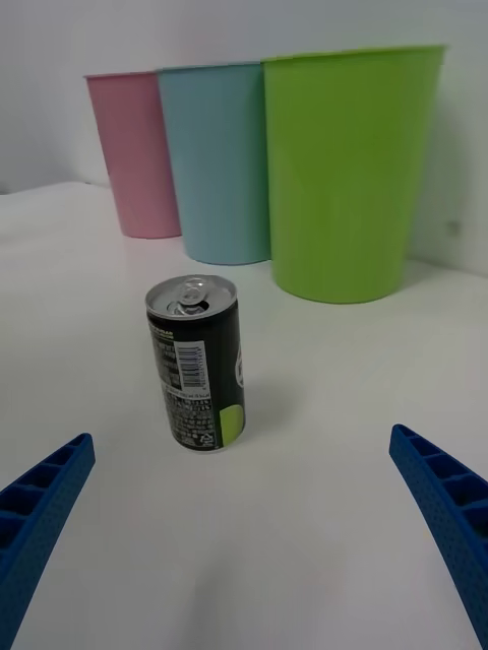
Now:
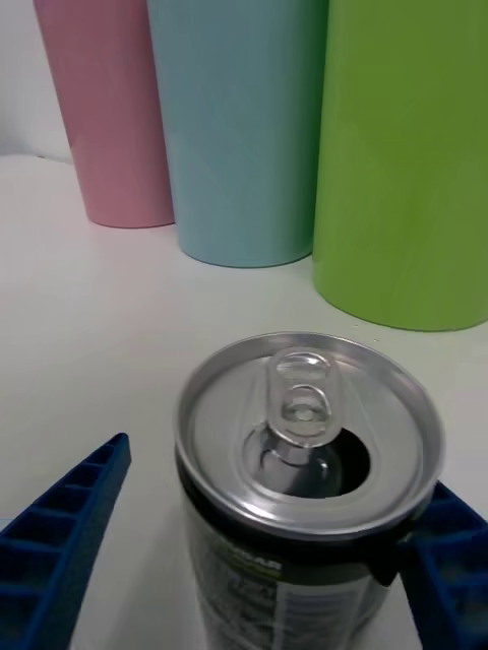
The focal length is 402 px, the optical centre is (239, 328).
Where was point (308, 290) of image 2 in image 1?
[267, 279]
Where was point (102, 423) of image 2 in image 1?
[121, 347]
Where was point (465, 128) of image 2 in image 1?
[337, 174]
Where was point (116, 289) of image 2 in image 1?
[136, 278]
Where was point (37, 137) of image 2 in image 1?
[84, 167]
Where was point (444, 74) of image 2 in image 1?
[320, 145]
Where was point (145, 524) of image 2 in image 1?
[139, 388]
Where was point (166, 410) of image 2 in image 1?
hidden
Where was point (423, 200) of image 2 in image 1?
[321, 217]
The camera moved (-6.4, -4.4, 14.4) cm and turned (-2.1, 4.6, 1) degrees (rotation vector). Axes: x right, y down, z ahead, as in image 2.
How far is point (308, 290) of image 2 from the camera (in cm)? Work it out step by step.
In image 1: (267, 279)
Lens distortion: small
Without the rotation = (267, 279) rotated by (2.1, -4.6, -1) degrees = (234, 264)
Shift in x = 234 − 308 = -74 px
Pixels from centre = 234 − 239 = -5 px
Depth = (focal length × move right − pixels from centre × move ahead) / shift = (402 × (-6.4) − (-5) × 14.4) / (-74) = (-2572.8 − (-72)) / (-74) = -2500.8 / (-74) = 33.8 cm
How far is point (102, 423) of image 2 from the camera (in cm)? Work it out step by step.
In image 1: (121, 347)
Lens distortion: small
Without the rotation = (121, 347) rotated by (2.1, -4.6, -1) degrees = (85, 335)
Shift in y = 335 − 423 = -88 px
Pixels from centre = 335 − 328 = 7 px
Depth = (focal length × move down − pixels from centre × move ahead) / shift = (402 × (-4.4) − 7 × 14.4) / (-88) = (-1768.8 − 100.8) / (-88) = -1869.6 / (-88) = 21.2 cm
